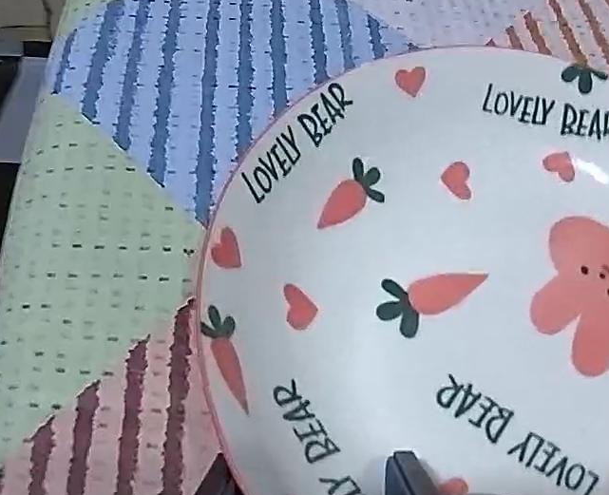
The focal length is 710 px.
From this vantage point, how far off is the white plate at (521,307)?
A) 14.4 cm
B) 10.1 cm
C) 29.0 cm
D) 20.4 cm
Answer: D
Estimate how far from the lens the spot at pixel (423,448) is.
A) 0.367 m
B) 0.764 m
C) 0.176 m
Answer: C
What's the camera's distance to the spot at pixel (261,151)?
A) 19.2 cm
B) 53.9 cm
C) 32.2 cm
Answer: A
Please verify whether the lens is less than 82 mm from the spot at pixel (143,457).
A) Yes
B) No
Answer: B
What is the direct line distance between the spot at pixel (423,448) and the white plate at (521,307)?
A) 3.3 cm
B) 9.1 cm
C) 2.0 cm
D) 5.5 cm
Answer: D
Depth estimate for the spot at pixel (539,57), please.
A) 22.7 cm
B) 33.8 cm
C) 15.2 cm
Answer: A
